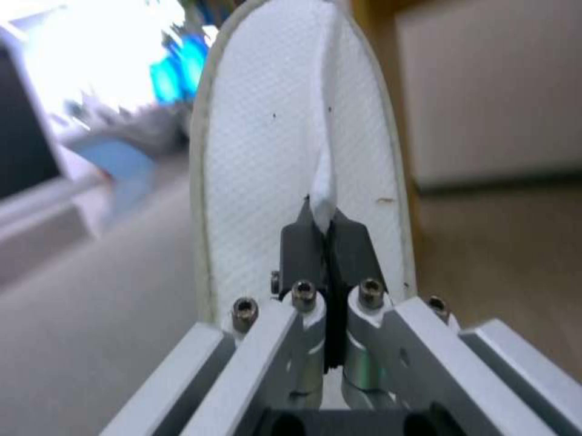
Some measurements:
- Please tell me the depth of the surface at <511, 142> as seen from the camera. I need it in cm. Roughly is fine.
- From the lens, the surface at <511, 142> is about 108 centimetres away.
- Estimate depth: the surface at <121, 335>. I need it in cm. Roughly is fine.
- The depth of the surface at <121, 335> is 105 centimetres.
- Let me know whether the surface at <476, 133> is farther from the camera than 270 centimetres.
- no
- Compute the depth of the surface at <59, 289> in camera coordinates. I need it in cm. Roughly is fine.
- The estimated depth of the surface at <59, 289> from the camera is 156 centimetres.
- Is the distance from the camera to the surface at <172, 274> greater than the distance to the surface at <142, 242>?
- no
- Please tell me the depth of the surface at <445, 238> as seen from the camera. I need it in cm. Roughly is fine.
- The surface at <445, 238> is at a depth of 91 centimetres.
- Measure how far the surface at <172, 274> and the surface at <59, 289> are from each other. I need it in cm. Roughly is fine.
- Measured in 3D, the distance from the surface at <172, 274> to the surface at <59, 289> is 77 centimetres.
- Report the point-to-point distance between the surface at <142, 242> and the surface at <476, 133>. I need it in cm. Roughly is fine.
- Between the surface at <142, 242> and the surface at <476, 133>, the distance is 176 centimetres.
